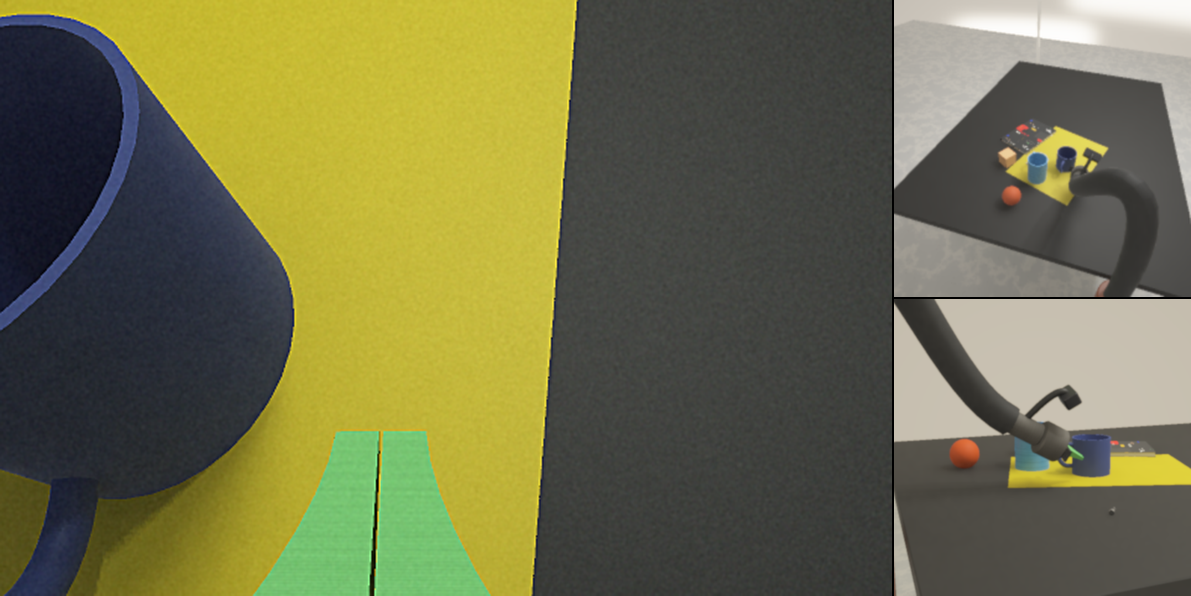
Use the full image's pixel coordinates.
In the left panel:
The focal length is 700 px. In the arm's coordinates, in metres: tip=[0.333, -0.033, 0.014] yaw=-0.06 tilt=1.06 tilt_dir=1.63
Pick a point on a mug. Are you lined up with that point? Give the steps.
Mug: pixel (115, 313)
Where the gripper would land if lowered vertically: (438, 499)
Error right in the image ≈ -0.045 m
Error up in the image ≈ 0.021 m
Image right, in the arm's axes = (cos(yaw), sin(yaw)) = (cos(-0.06), sin(-0.06)) = (0.998, -0.060)
Image up, in the arm's axes = (-sin(yaw), cos(yaw)) = (0.060, 0.998)
Move = error right × image right + error up × image up = -0.045 × (0.998, -0.060) + 0.021 × (0.060, 0.998) = (-0.044, 0.024) m
Target = tip + move = (0.333, -0.033) + (-0.044, 0.024) = (0.289, -0.009) m
Distance to move = √((-0.044)² + 0.024²) = 0.050 m
Lined up (within 0.02 m)? 0.050 ≥ 0.02, so no
